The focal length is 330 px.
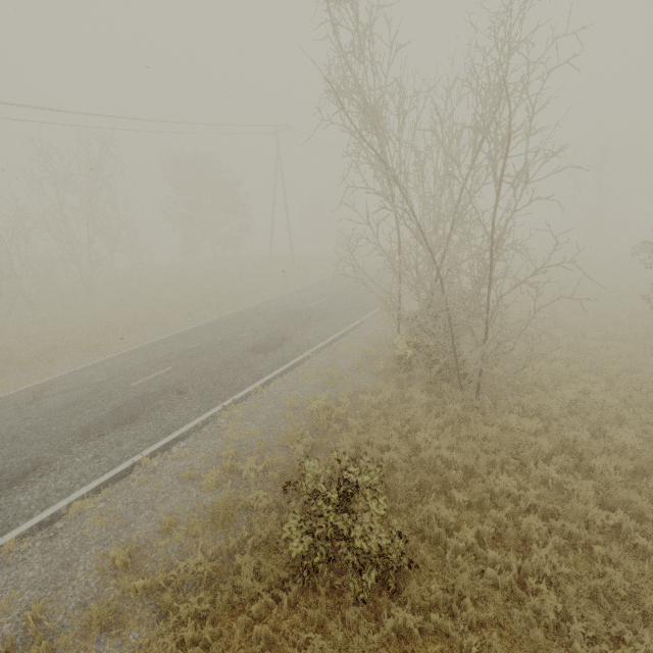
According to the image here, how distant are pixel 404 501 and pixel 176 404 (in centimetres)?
738

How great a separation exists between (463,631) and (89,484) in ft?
26.7

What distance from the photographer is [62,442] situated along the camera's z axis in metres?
8.86

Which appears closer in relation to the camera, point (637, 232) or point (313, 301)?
point (313, 301)

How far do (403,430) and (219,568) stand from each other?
535 centimetres

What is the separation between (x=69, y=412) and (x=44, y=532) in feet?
14.3

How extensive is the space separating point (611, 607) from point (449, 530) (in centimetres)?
252

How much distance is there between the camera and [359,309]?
60.3 feet

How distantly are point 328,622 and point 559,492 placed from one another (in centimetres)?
565

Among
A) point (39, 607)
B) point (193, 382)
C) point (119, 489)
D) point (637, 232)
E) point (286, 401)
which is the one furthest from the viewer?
point (637, 232)

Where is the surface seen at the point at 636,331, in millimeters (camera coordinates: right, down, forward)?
(13145, 195, 13859)

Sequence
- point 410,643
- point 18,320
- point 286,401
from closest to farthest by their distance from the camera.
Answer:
1. point 410,643
2. point 286,401
3. point 18,320

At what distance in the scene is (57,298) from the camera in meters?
23.7

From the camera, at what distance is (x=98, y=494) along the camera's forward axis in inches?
294

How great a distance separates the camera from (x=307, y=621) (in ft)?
16.9

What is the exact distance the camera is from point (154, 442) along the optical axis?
8.85 metres

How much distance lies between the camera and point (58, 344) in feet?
51.2

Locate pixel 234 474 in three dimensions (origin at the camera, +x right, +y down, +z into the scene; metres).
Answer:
(-2.23, 3.59, 7.89)

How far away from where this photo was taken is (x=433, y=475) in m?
7.56

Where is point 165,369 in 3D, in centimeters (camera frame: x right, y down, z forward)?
(-614, 166, 1248)

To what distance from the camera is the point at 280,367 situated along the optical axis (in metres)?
12.5

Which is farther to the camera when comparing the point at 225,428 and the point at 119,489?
the point at 225,428

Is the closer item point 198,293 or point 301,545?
point 301,545
